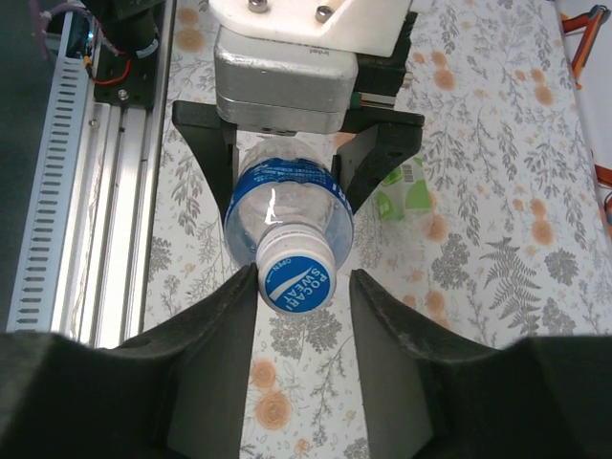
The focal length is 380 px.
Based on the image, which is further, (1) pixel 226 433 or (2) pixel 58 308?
(2) pixel 58 308

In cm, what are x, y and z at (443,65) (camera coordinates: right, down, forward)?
(22.9, -27.5, 63.2)

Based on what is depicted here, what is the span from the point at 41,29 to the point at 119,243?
29.7cm

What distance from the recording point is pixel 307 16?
0.356ft

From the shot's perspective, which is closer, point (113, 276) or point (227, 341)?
point (227, 341)

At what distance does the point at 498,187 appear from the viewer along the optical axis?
59.3cm

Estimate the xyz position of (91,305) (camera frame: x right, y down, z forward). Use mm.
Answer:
(-240, 86, 413)

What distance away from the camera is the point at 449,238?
1.795ft

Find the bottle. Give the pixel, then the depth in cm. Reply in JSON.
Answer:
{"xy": [285, 213], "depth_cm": 16.6}

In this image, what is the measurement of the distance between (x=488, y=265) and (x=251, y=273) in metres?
0.51

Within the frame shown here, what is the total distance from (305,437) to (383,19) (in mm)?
444

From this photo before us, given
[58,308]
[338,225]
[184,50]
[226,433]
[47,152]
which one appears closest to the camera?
[226,433]

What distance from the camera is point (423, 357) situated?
0.06 meters

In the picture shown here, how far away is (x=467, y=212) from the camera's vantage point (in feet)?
1.85

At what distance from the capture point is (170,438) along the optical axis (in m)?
0.06

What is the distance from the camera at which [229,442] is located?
9.1 centimetres

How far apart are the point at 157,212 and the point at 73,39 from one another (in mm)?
262

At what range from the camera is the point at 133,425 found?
0.161ft
